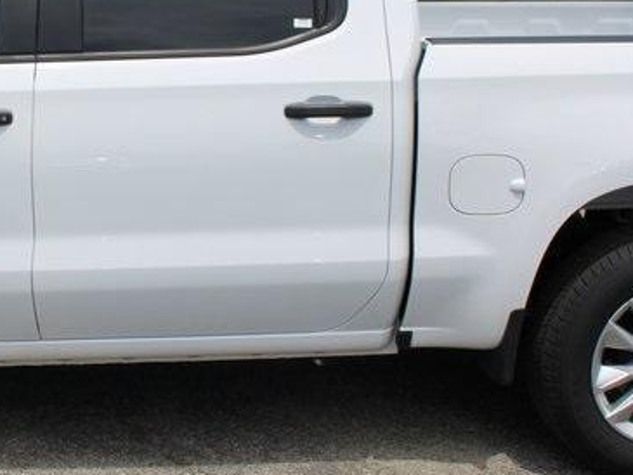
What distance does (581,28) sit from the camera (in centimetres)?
609

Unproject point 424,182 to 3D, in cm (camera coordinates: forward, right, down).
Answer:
(461, 32, -17)

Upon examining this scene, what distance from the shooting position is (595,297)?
15.7 ft

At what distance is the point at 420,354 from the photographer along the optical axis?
6.15m

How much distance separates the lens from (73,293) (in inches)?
175

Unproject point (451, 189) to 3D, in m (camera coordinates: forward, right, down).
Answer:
(4.64, 0.41, -0.15)

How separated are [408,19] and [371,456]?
1485 mm

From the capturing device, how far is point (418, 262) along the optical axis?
4665 millimetres

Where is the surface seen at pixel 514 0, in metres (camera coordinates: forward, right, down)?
(6.06, 0.79, -0.96)

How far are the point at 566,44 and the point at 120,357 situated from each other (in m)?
1.70

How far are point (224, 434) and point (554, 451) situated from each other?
1.12 metres

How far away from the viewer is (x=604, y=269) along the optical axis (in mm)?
4808

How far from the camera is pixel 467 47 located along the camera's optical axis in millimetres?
4623

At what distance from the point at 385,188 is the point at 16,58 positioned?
120 cm

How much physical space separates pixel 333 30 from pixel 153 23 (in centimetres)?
55

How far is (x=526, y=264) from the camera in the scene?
4.72 m

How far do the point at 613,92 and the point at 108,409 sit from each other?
2.08 metres

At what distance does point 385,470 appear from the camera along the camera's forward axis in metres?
4.95
